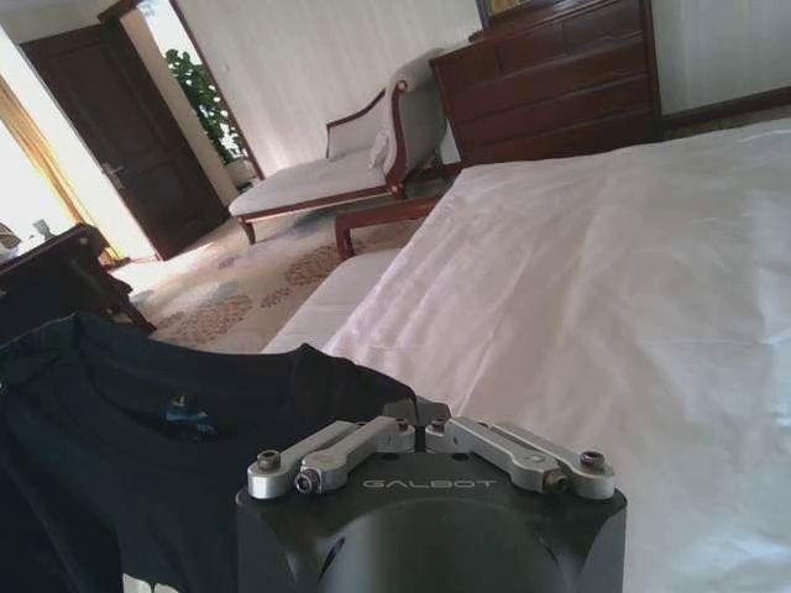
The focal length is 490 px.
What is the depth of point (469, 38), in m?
2.93
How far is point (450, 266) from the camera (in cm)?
111.2
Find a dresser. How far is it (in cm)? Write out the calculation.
Position in the image: (553, 83)
Opposite edges: (441, 90), (655, 69)
Size in pixels = sqrt((655 - 441)**2 + (90 - 69)**2) = 215 px
True size ~ 113.3 cm
Distance = focal length * true size / size in pixels = 490 * 113.3 / 215 = 258.2 cm
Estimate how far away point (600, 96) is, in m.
2.56
